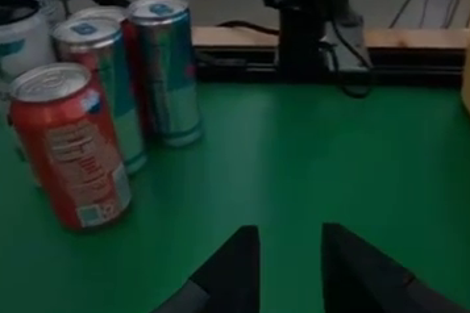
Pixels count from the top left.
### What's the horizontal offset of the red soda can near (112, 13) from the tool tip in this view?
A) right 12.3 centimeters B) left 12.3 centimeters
B)

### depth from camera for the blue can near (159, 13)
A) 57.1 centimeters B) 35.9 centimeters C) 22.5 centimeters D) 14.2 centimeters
B)

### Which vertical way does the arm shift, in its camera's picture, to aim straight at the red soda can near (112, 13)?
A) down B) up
B)

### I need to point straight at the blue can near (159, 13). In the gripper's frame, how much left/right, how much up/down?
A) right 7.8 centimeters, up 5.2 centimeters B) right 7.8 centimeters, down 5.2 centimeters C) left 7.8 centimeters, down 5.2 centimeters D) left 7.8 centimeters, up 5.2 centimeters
D)

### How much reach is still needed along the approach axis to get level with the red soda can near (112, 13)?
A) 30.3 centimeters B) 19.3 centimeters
A)

